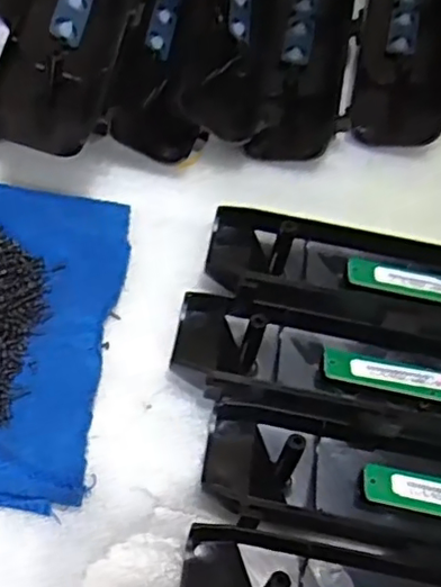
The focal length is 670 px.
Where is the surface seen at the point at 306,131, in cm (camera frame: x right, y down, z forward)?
(4.3, -8.3, 38.9)

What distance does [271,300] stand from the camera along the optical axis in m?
0.327

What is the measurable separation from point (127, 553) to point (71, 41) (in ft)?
0.855

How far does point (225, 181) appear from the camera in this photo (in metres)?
0.375

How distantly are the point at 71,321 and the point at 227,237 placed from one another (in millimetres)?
92

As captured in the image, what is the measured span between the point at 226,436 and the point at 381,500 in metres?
0.070

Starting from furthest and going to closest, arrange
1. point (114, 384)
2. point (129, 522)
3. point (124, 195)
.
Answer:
point (124, 195), point (114, 384), point (129, 522)

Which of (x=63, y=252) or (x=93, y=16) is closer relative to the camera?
(x=63, y=252)

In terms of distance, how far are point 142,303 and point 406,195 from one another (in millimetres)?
159

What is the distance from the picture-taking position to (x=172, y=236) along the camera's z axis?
351mm

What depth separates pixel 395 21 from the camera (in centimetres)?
45.8

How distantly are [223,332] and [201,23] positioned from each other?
0.591ft

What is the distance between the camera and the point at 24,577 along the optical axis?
0.815 ft

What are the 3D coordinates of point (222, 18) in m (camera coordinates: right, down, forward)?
(-0.002, -0.147, 0.406)

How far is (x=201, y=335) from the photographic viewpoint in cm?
31.6

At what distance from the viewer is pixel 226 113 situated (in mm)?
369

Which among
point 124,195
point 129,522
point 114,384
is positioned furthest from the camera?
point 124,195

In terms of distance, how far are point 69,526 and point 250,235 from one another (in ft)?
0.572

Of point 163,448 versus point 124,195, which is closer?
point 163,448

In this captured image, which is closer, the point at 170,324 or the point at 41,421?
the point at 41,421

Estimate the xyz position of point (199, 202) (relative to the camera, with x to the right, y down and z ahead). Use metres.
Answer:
(-0.012, -0.045, 0.364)

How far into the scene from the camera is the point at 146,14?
407mm

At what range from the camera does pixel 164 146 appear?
1.183 ft
